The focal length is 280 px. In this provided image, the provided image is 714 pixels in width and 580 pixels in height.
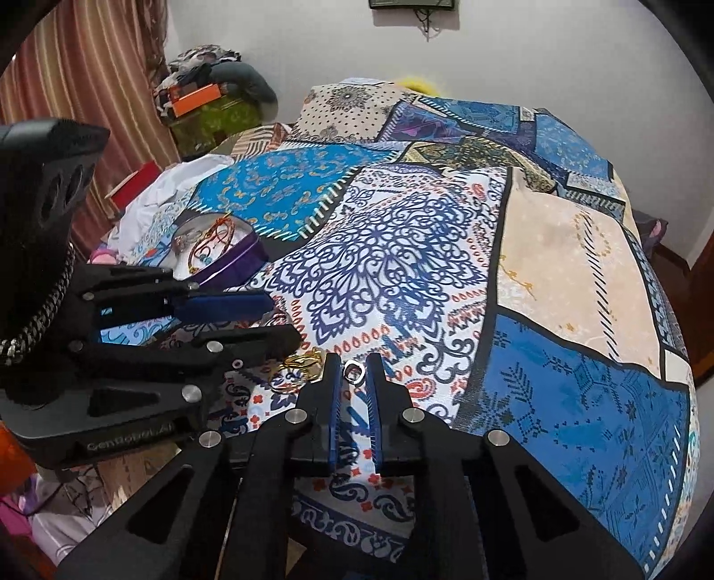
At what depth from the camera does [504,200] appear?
19.3 cm

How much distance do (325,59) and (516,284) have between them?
1.609 metres

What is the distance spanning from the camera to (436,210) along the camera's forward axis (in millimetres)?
177

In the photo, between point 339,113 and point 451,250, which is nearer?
point 451,250

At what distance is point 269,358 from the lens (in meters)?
0.128

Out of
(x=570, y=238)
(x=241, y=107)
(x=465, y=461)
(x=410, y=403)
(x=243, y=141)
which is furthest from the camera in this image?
(x=241, y=107)

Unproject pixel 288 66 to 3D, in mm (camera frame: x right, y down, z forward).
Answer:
(-352, -1347, 1181)

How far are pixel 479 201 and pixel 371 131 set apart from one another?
42.3cm

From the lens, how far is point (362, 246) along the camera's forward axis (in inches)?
6.35

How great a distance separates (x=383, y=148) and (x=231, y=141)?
37.14 inches

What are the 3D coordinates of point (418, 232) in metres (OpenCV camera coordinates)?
(0.044, -0.039, 0.165)

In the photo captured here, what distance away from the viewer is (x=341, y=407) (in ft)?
0.356

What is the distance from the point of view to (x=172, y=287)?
0.415 ft

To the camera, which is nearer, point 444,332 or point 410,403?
point 410,403

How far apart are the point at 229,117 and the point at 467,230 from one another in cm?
167.7

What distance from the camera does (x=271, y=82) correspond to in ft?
4.251

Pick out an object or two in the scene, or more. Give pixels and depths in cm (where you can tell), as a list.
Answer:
- striped curtain [80, 89]
- box [232, 263]: 20.5 cm
- small silver ring [354, 371]

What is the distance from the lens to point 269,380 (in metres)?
0.122
